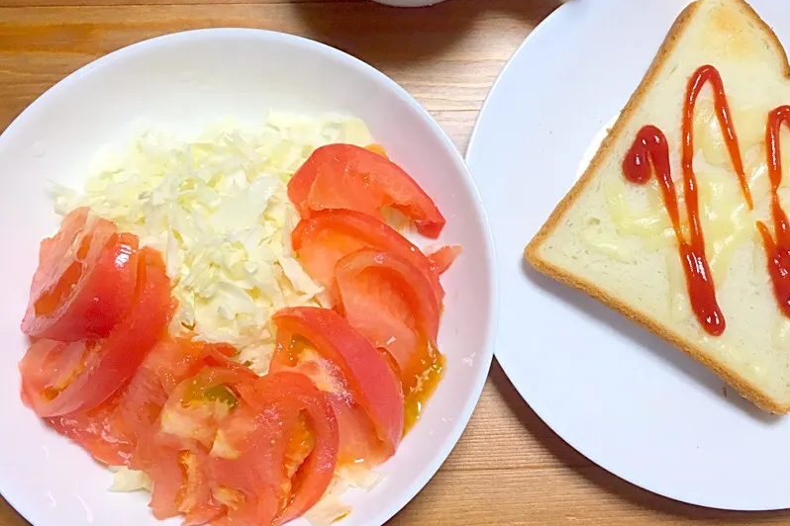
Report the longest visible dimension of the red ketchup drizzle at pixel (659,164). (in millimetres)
104 mm

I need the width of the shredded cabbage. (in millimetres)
93 mm

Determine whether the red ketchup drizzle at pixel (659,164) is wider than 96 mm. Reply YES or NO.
NO

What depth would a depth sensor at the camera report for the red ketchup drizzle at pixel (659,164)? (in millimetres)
499 mm

